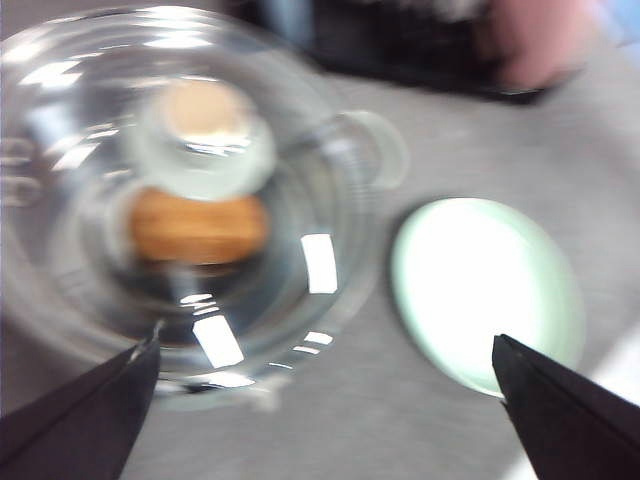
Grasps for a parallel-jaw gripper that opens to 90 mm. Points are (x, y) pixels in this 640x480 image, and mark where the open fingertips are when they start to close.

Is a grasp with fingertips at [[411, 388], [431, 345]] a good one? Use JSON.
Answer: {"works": false, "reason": "misses"}

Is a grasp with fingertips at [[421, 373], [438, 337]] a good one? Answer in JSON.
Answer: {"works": false, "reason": "misses"}

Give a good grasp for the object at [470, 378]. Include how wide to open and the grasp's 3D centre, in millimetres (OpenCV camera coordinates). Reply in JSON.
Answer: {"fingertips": [[447, 388], [459, 356]], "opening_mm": 34, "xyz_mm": [114, 126, 431]}

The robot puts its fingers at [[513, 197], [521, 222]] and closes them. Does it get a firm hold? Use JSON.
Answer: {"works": false, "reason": "misses"}

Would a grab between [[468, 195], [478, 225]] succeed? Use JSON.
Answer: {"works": true}

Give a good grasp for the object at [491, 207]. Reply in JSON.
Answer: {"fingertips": [[466, 197], [474, 223]]}

